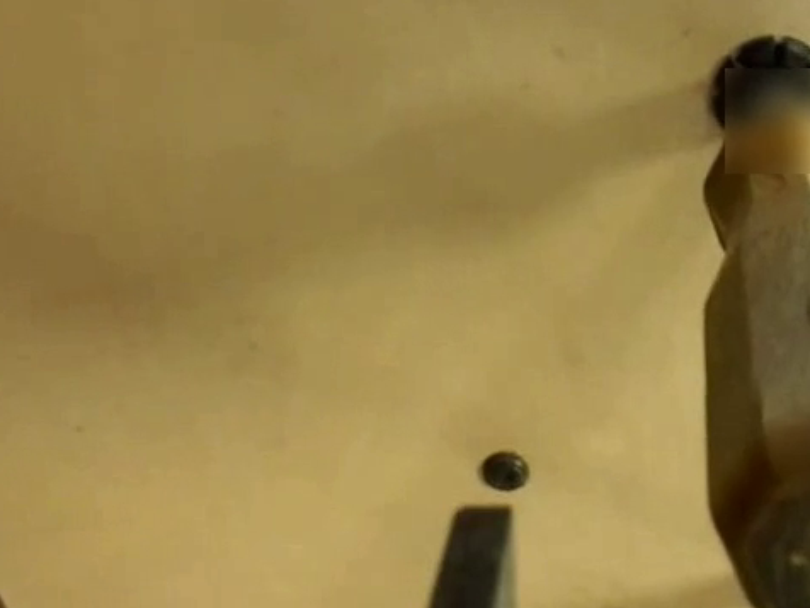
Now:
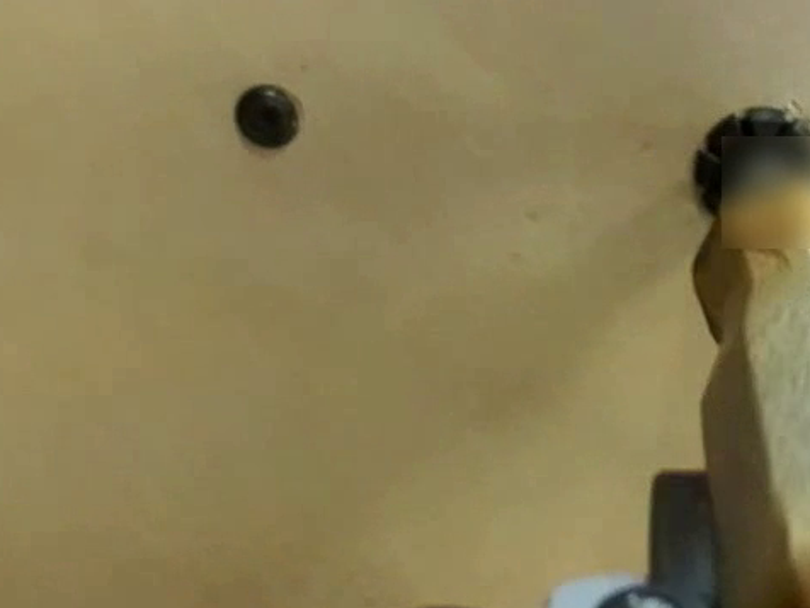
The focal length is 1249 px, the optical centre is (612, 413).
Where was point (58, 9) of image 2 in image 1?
out of view
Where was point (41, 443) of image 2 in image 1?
out of view
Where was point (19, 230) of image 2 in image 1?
out of view
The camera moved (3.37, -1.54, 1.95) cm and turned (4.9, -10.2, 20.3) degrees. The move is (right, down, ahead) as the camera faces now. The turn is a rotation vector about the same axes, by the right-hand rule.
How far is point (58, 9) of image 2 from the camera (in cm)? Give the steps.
Match in image 1: out of view, so can't triangulate
Estimated depth ≈ 26.8 cm
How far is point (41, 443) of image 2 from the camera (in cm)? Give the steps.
Match in image 1: out of view, so can't triangulate
Estimated depth ≈ 32.4 cm
